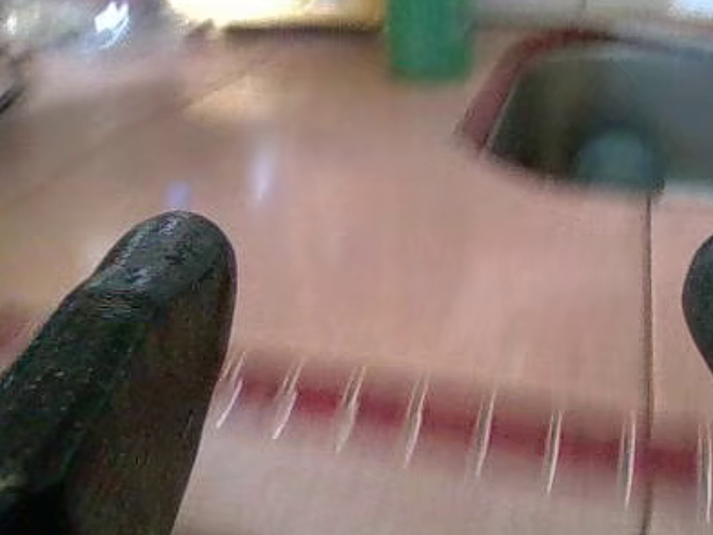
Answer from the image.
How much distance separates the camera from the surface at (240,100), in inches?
Its depth is about 18.4 inches.
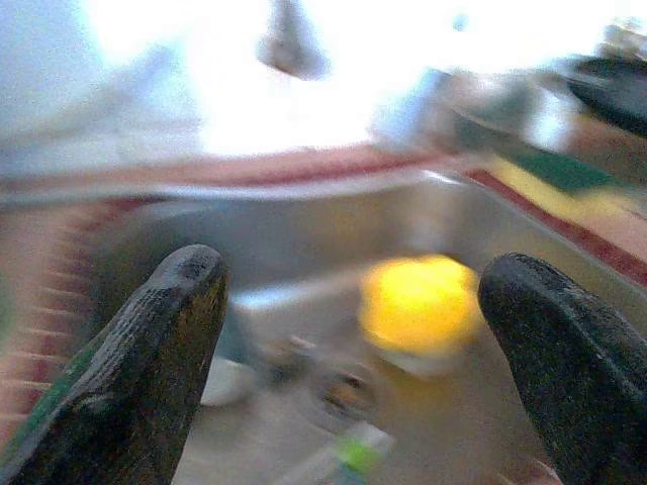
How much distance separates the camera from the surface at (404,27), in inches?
Its depth is about 17.9 inches.
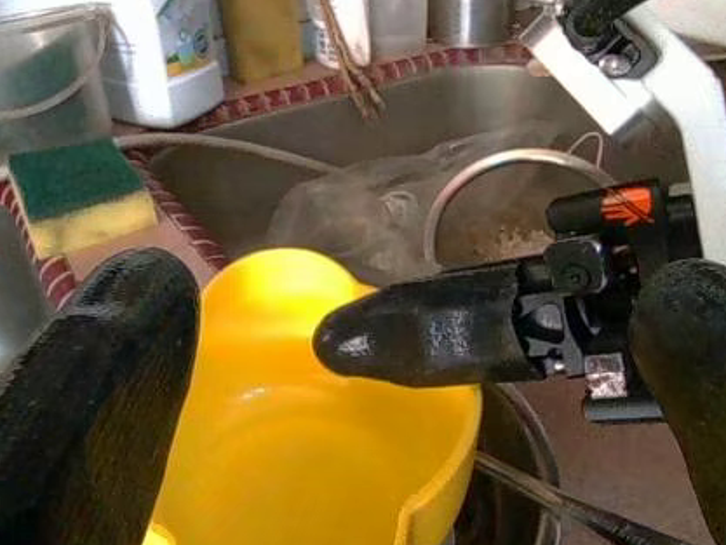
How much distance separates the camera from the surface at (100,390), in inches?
Its depth is about 2.7 inches.
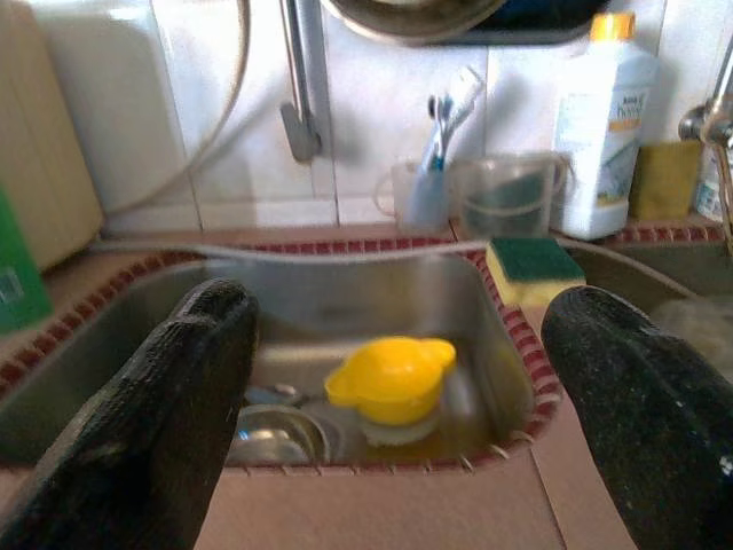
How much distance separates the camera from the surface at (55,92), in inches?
Its depth is about 20.3 inches.
